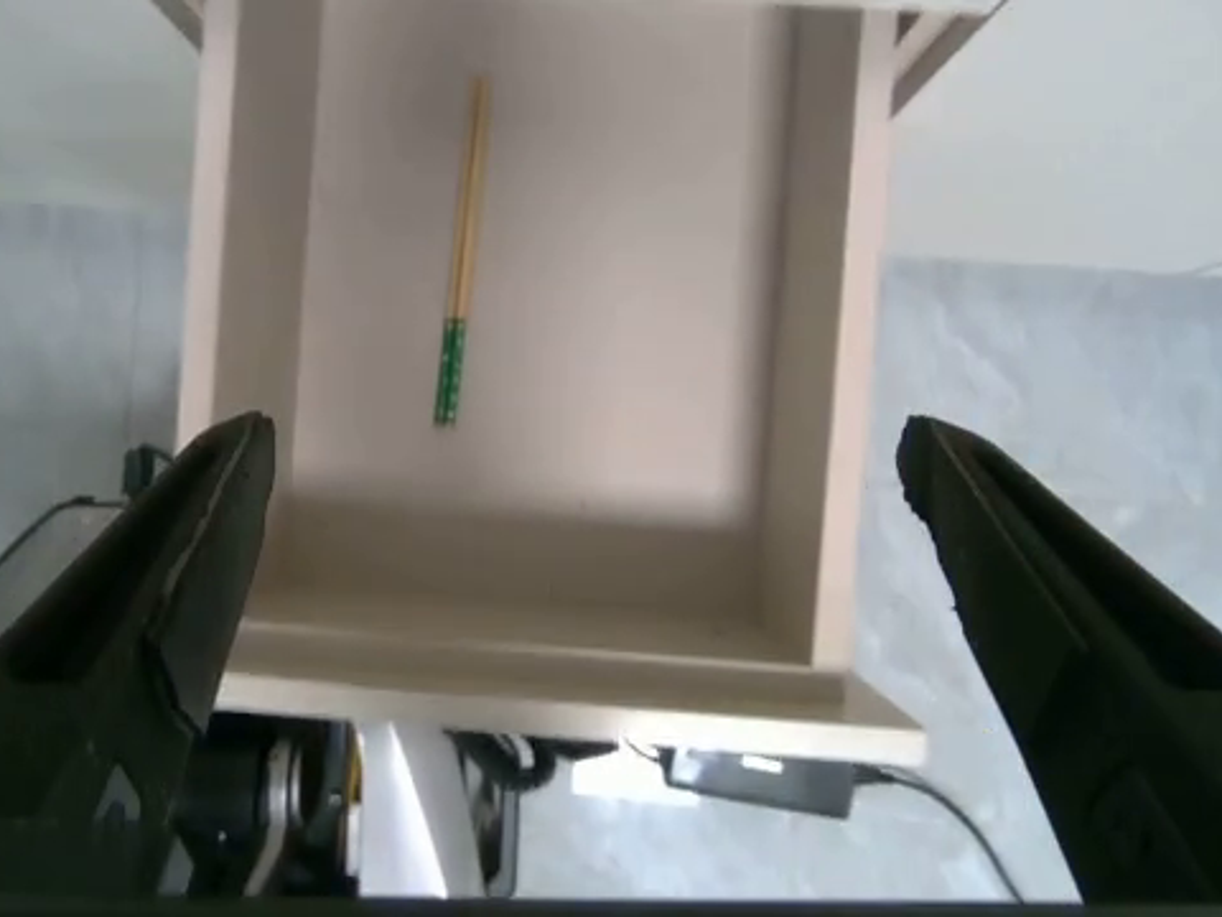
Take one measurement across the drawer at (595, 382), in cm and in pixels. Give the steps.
Actual span ≈ 36.6 cm
Endpoints: (182, 382), (869, 382)
Span in pixels = 869 − 182 = 687 px
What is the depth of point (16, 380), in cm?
93.5
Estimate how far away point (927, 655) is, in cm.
93.8
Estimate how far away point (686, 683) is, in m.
0.418
